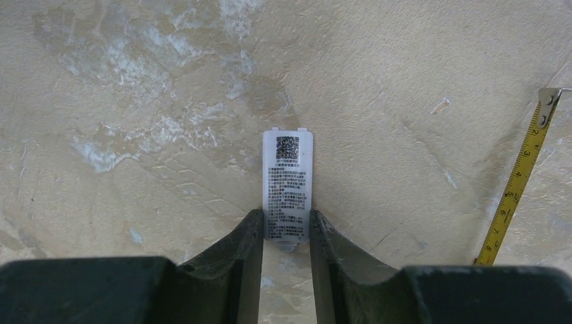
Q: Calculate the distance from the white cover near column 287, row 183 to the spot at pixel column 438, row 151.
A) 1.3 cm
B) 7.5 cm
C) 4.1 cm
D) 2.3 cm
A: B
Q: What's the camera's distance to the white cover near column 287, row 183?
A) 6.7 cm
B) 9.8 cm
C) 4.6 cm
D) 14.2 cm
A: D
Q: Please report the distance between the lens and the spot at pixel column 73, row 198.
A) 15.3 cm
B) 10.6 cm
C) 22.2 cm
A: A
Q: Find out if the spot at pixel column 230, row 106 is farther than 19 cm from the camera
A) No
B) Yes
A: A
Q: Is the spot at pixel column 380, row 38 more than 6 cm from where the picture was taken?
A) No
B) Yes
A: B
